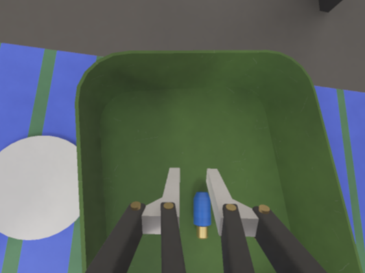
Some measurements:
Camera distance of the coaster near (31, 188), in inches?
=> I'd estimate 7.2 inches.
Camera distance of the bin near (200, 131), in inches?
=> I'd estimate 9.1 inches.
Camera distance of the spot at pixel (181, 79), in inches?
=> I'd estimate 8.4 inches.
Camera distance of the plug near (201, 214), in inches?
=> I'd estimate 7.7 inches.
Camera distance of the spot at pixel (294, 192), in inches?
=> I'd estimate 8.6 inches.
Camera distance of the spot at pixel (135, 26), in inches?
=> I'd estimate 49.0 inches.
